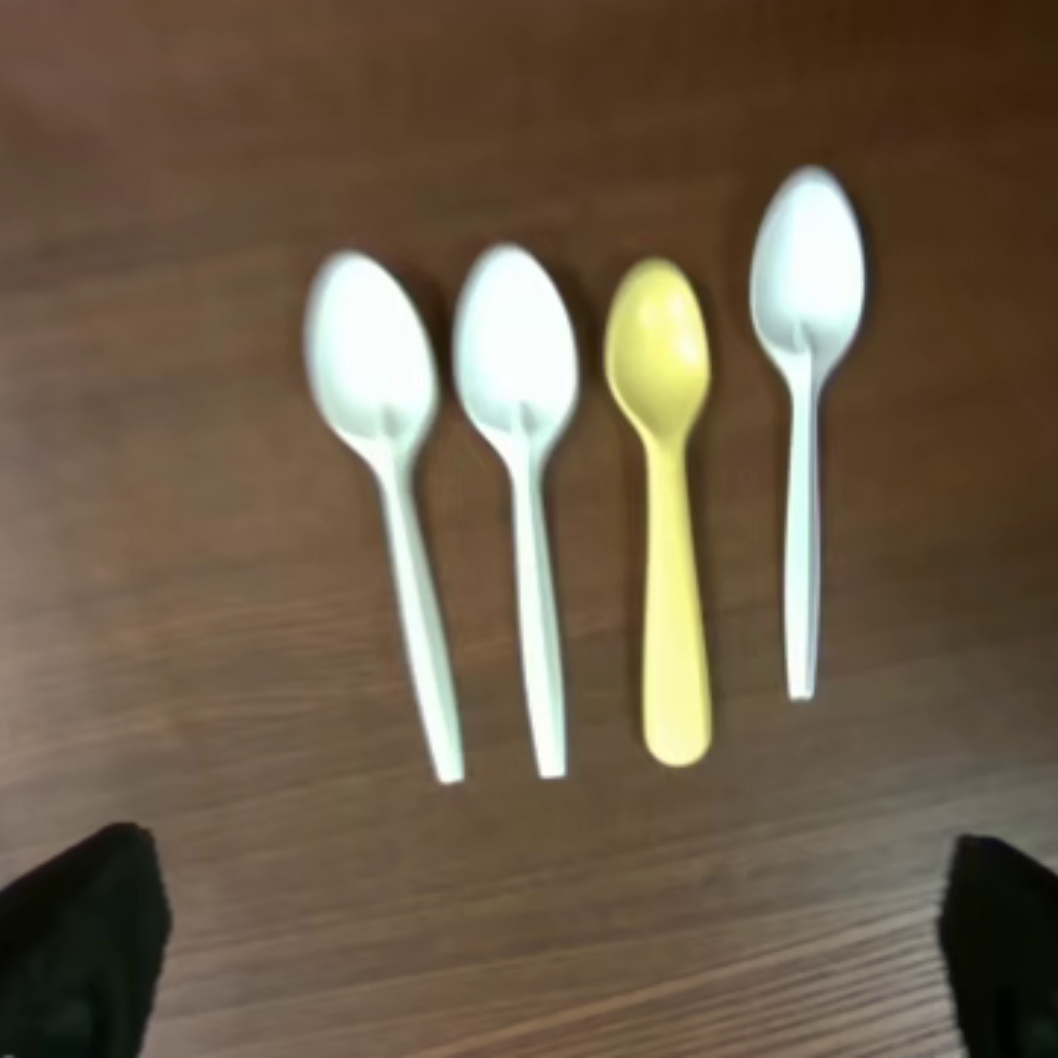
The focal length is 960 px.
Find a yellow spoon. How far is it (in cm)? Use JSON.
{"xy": [653, 336], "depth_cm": 30.2}
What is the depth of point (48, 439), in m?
0.30
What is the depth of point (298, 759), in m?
0.30
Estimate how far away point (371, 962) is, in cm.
30.7
